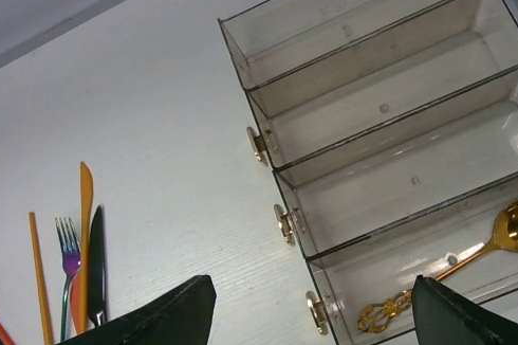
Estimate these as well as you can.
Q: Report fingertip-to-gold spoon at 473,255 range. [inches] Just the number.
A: 9.9
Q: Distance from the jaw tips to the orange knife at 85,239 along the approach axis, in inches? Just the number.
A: 7.6
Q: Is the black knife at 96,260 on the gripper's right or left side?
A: left
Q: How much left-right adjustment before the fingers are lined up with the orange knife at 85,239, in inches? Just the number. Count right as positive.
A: -9.4
